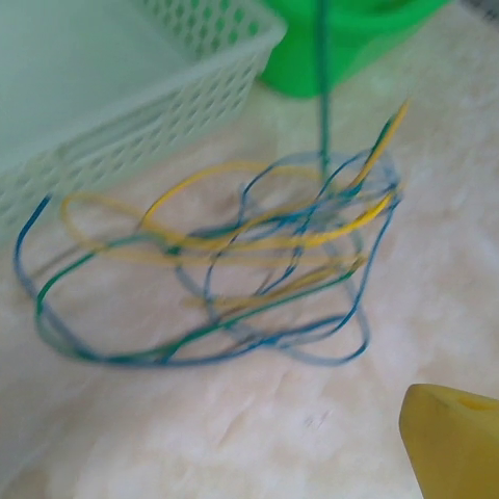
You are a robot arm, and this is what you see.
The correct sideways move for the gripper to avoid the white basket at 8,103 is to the right.
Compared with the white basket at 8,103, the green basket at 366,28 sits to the right in the photo.
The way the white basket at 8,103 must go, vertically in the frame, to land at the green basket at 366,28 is up.
